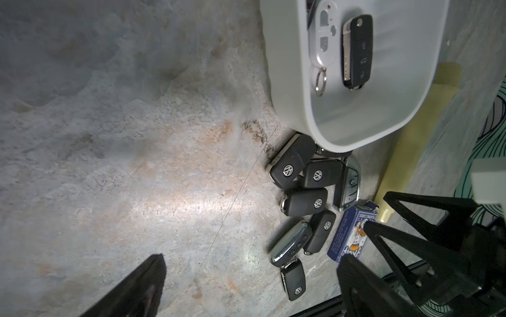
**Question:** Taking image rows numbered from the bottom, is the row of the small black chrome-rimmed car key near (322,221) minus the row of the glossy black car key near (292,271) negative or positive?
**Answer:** Positive.

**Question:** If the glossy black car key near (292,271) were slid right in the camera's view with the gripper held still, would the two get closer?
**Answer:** No.

